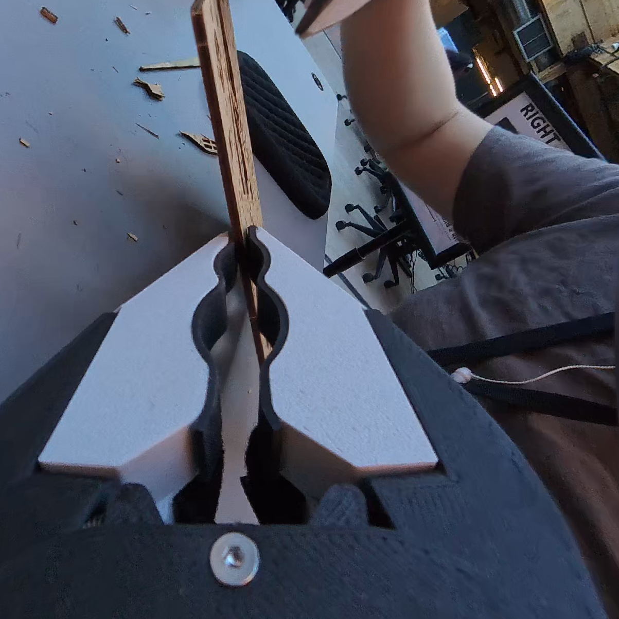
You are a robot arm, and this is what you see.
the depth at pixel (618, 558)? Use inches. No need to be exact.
11 inches
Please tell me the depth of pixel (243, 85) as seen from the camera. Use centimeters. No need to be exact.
37 centimeters
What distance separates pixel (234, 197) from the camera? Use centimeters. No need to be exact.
12 centimeters
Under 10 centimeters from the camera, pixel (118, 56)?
no
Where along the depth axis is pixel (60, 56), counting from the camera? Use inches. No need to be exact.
8 inches
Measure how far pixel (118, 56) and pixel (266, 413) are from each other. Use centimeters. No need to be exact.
28 centimeters
